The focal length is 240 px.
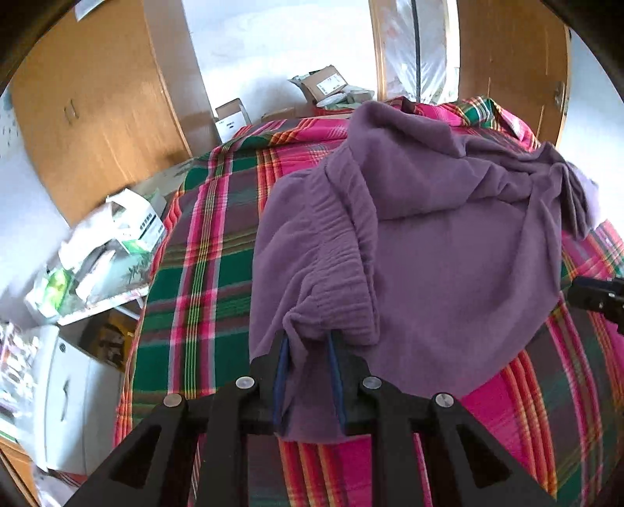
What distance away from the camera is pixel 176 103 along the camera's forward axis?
59.7 centimetres

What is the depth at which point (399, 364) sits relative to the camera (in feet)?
0.380

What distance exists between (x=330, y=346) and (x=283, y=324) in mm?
27

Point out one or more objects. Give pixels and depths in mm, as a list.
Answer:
- plaid bedspread [203, 250]: 211 mm

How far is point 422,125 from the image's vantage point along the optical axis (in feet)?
0.477

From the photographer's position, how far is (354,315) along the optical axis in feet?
0.382

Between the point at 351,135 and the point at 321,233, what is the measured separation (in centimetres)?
7.2

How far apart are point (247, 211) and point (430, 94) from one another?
195.6 centimetres

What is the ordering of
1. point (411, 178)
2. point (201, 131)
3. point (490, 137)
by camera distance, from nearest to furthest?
1. point (411, 178)
2. point (490, 137)
3. point (201, 131)

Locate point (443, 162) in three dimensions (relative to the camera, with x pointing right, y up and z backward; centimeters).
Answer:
(11.1, 9.2, -16.0)

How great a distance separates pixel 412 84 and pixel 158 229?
1.855 metres

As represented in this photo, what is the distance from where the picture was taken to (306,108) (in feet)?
3.665

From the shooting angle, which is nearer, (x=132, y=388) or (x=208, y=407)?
(x=208, y=407)

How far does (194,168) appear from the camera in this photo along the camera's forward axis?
12.04 inches

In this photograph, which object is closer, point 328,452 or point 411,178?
point 328,452

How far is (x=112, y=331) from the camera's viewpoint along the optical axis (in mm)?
705

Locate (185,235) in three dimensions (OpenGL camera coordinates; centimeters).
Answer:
(-13.0, 4.0, -22.4)

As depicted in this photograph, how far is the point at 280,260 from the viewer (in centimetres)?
15.3
